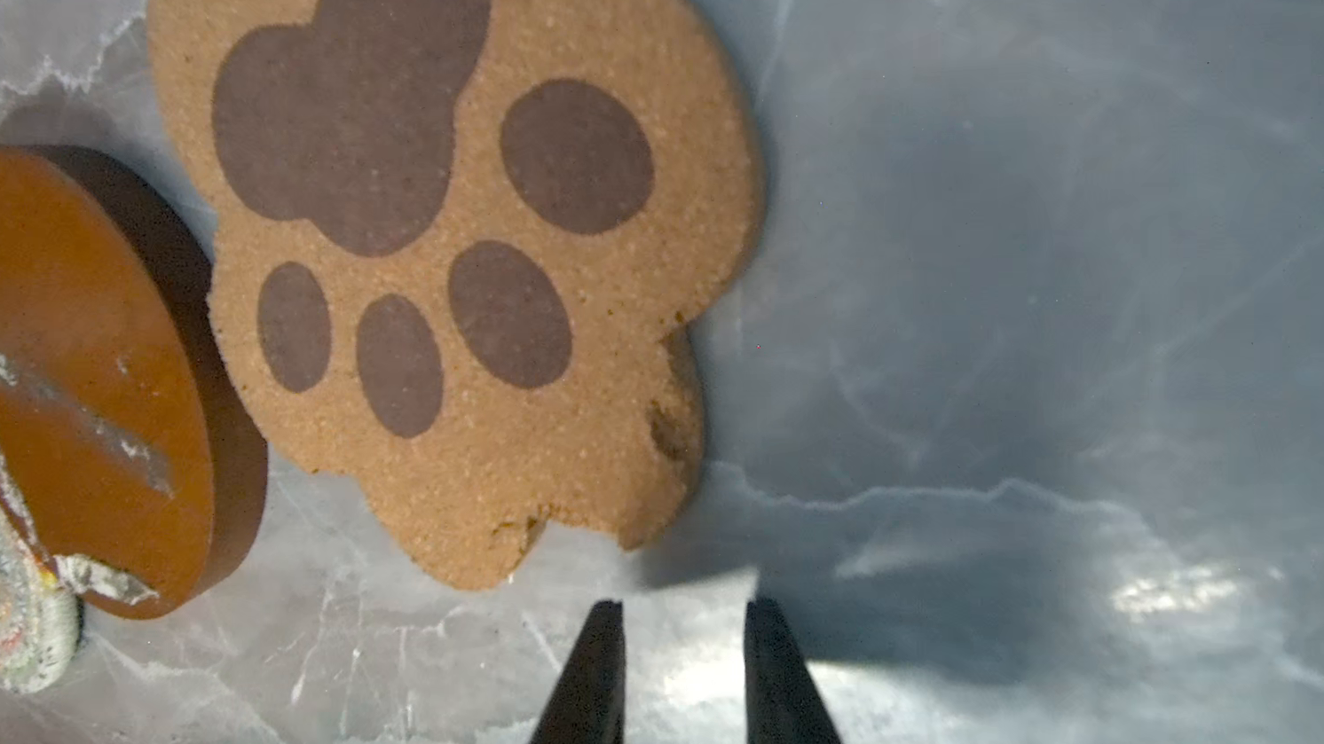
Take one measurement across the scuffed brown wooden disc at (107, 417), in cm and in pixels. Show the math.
Physical size ~ 10.2 cm
Edges: (24, 148), (167, 611)
Size in the image = sqrt((167 - 24)**2 + (611 - 148)**2) = 485 px
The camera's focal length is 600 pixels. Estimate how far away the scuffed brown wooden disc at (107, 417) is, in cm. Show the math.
Depth = focal length * physical size / size in the image = 600 * 10.2 / 485 = 12.6 cm
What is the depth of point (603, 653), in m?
0.080
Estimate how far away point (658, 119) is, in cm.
7.9
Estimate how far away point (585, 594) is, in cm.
10.9
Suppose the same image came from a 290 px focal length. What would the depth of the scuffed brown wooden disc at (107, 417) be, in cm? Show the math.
Depth = focal length * physical size / size in the image = 290 * 10.2 / 485 = 6.1 cm
